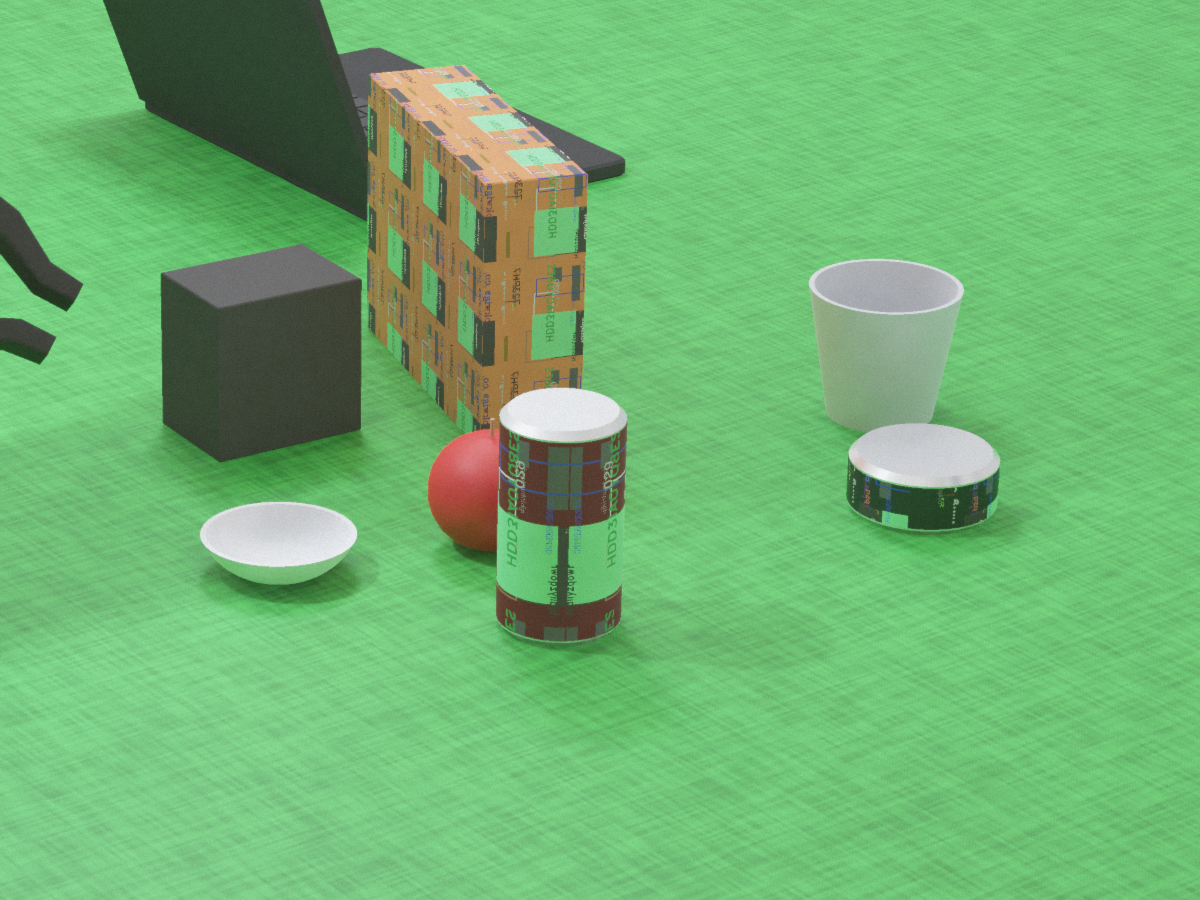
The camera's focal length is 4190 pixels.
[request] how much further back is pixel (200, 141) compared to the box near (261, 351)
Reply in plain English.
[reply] Measured from the camera, pixel (200, 141) sits behind the box near (261, 351) by 0.52 m.
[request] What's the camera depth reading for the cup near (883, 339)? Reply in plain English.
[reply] The estimated depth of the cup near (883, 339) from the camera is 2.43 m.
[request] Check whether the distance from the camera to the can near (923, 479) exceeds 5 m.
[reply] no
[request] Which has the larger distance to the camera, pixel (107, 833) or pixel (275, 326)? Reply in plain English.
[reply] Seen from the camera, of pixel (107, 833) and pixel (275, 326) the further one is pixel (275, 326).
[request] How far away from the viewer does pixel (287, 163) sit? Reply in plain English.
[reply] The camera is separated from pixel (287, 163) by 2.82 m.
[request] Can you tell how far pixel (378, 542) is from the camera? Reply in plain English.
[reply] The picture puts pixel (378, 542) at a depth of 2.30 m.
